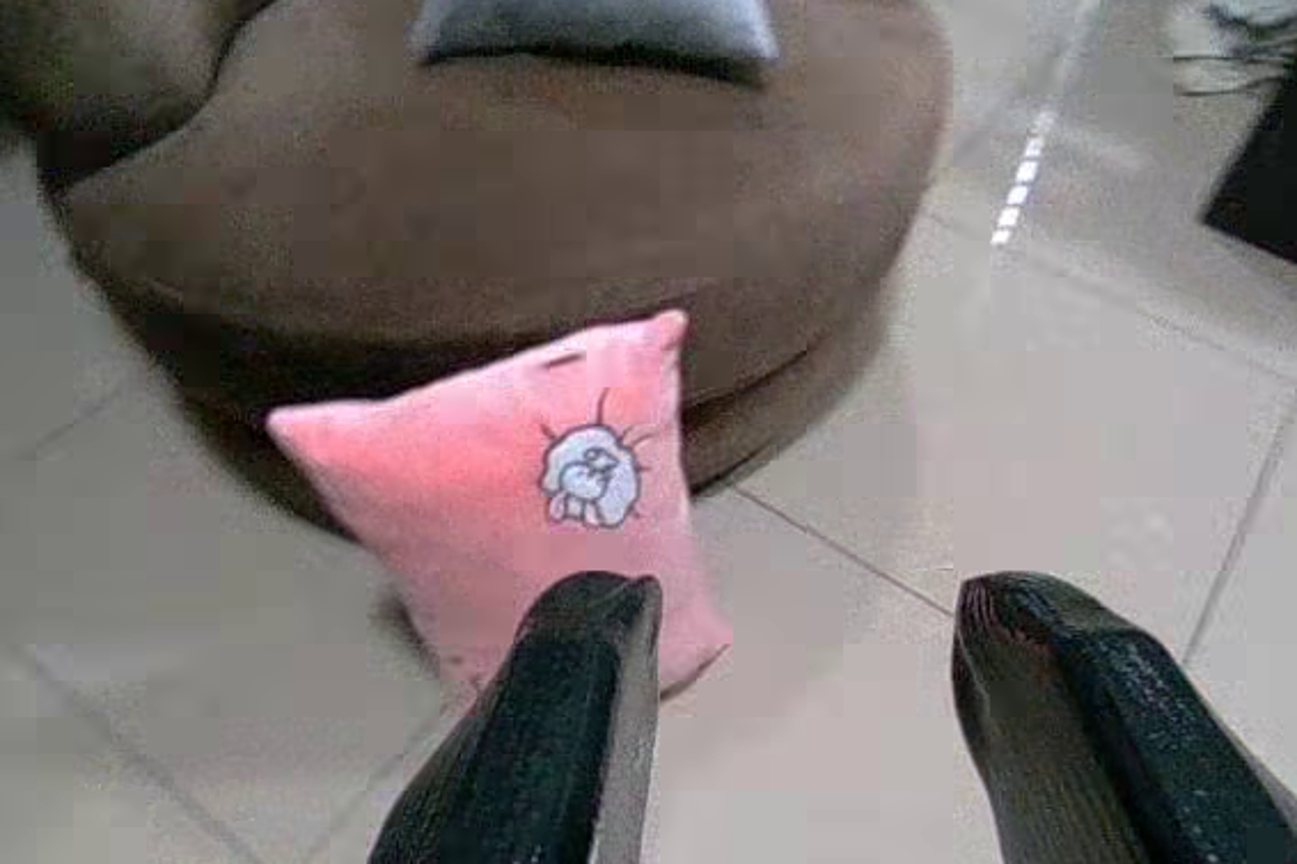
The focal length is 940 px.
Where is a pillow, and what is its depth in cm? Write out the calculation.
Position in the image: (716, 24)
Opposite edges: (415, 25), (771, 25)
Size in the image = 771 - 415 = 356 px
True size ≈ 27.8 cm
Depth = focal length * true size / size in the image = 940 * 27.8 / 356 = 73.4 cm
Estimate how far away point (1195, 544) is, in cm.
99.5
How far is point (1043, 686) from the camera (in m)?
0.077
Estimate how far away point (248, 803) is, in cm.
80.4
